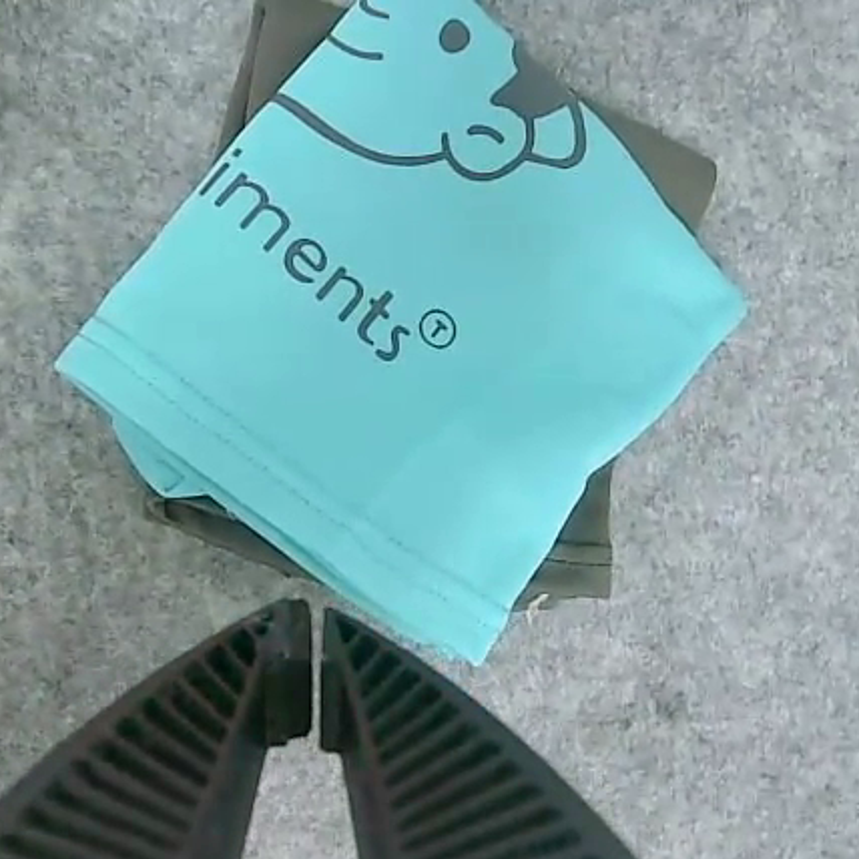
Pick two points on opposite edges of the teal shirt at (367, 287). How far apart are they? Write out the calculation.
Physical size ~ 13.8 cm
Endpoints: (215, 163), (591, 470)
Size in the image = sqrt((591 - 215)**2 + (470 - 163)**2) = 485 px
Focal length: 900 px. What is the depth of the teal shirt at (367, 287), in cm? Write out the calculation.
Distance from the camera = focal length * physical size / size in the image = 900 * 13.8 / 485 = 25.6 cm
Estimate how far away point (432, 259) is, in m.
0.27
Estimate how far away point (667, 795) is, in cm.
34.2
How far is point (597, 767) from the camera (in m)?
0.33
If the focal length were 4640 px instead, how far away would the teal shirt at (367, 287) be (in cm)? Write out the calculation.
Distance from the camera = focal length * physical size / size in the image = 4640 * 13.8 / 485 = 132.0 cm
